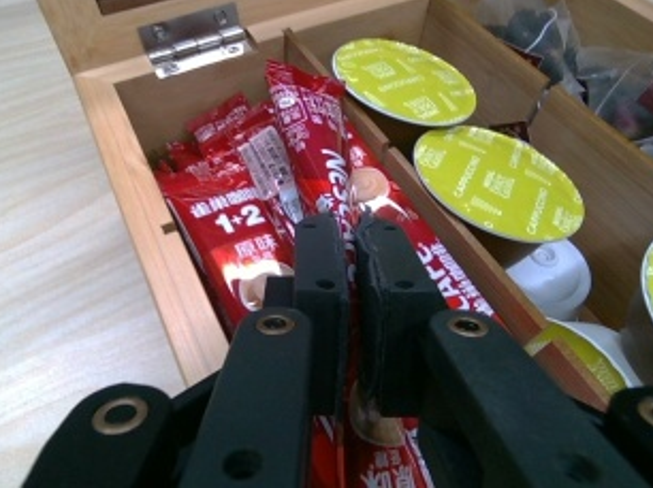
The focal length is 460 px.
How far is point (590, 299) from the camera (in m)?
0.177
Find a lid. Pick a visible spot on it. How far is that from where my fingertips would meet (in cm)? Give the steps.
Where the fingertips would meet: pixel (349, 258), depth ≈ 11.2 cm
Lid: pixel (494, 182), depth ≈ 13.6 cm
Ahead = object depth − fingertip depth = 13.6 − 11.2 = 2.4 cm
Right of the fingertips ≈ 4.5 cm
Down from the fingertips ≈ -2.1 cm
Distance = √(ahead² + right² + down²) = √(2.4² + 4.5² + (-2.1)²) = 5.5 cm
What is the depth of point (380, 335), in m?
0.080
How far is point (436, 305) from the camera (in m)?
0.078
